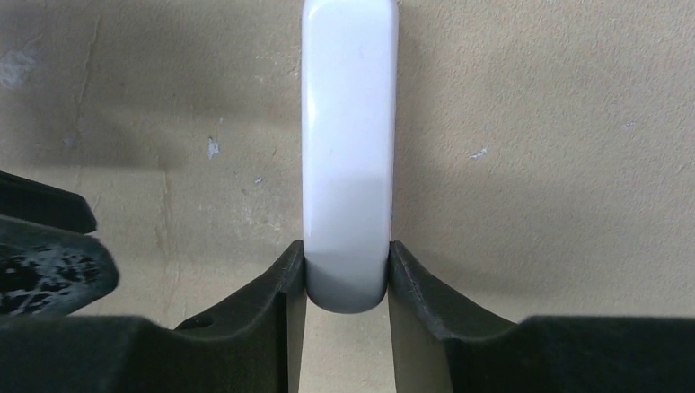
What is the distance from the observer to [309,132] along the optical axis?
0.118 meters

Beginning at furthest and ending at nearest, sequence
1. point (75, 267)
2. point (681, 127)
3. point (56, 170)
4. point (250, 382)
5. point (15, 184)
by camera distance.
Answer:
1. point (56, 170)
2. point (681, 127)
3. point (15, 184)
4. point (75, 267)
5. point (250, 382)

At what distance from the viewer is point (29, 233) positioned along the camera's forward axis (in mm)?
77

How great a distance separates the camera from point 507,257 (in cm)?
16.3

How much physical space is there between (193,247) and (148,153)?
0.045 meters

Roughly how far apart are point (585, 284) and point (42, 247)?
0.186 metres

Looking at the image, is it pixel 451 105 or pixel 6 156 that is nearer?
pixel 451 105

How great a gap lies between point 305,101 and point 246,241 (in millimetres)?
81

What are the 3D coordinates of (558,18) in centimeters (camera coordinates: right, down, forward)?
(7.5, -6.3, 13.8)

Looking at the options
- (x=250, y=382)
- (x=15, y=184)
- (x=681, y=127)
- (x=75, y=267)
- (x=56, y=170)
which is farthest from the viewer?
(x=56, y=170)

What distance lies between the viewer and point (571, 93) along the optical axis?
14.4 cm

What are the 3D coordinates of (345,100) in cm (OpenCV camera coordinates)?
(-0.1, -2.8, 11.5)

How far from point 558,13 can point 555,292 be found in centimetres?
11.1

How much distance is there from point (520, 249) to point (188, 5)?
0.536ft

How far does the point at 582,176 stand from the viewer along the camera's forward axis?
0.495 ft

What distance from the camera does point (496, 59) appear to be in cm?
14.3

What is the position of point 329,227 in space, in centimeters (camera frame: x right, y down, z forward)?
(-0.5, 1.0, 12.3)

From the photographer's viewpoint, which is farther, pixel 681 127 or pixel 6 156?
pixel 6 156

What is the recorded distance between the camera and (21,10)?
6.15 inches

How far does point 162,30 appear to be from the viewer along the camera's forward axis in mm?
153

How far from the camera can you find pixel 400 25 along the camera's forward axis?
5.66 inches

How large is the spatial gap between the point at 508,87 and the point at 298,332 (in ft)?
0.376

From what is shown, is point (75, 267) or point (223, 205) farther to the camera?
point (223, 205)
